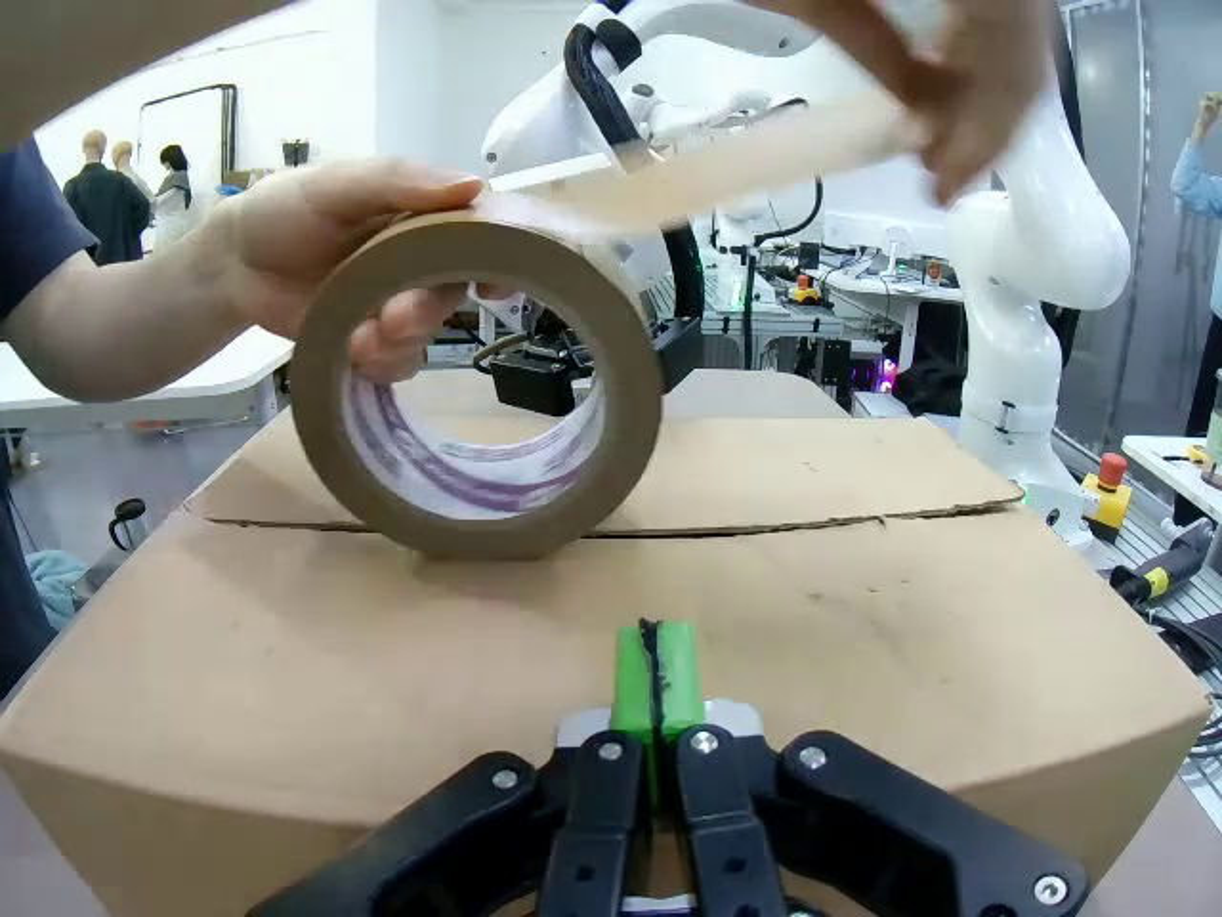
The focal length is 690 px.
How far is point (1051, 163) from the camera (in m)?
0.494
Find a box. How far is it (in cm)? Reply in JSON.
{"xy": [277, 677], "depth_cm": 14.8}
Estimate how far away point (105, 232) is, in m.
3.139
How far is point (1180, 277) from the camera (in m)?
2.421
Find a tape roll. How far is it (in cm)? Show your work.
Pixel: (447, 497)
Edge pixels: (308, 315), (649, 462)
Size in pixels = sqrt((649 - 308)**2 + (462 - 315)**2) = 371 px
Actual size ~ 11.3 cm
Distance from the camera = focal length * actual size / size in pixels = 690 * 11.3 / 371 = 21.0 cm
